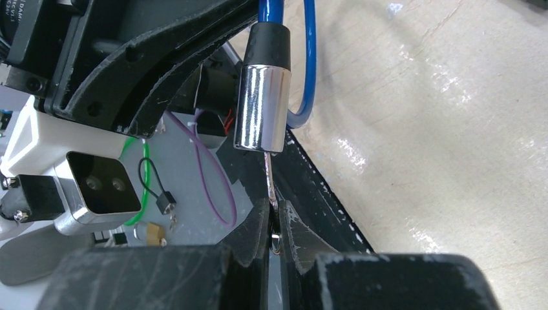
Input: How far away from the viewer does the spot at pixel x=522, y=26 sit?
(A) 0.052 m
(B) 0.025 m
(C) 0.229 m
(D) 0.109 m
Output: C
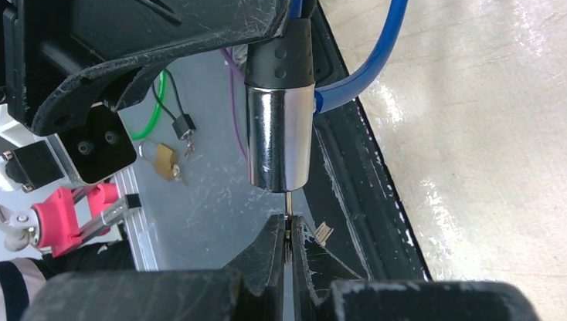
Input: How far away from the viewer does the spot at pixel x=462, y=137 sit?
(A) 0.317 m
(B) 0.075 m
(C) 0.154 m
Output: A
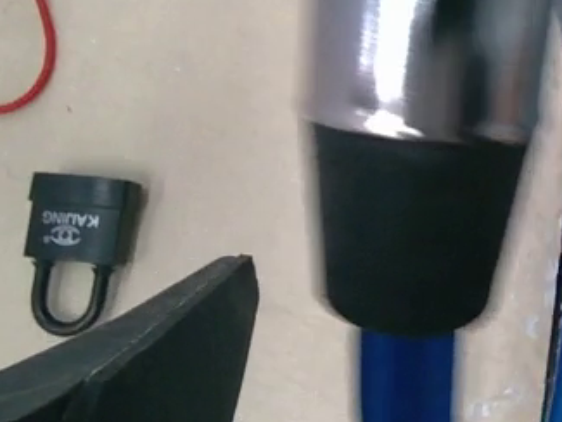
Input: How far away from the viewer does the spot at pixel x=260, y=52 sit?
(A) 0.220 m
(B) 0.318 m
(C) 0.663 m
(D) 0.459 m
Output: D
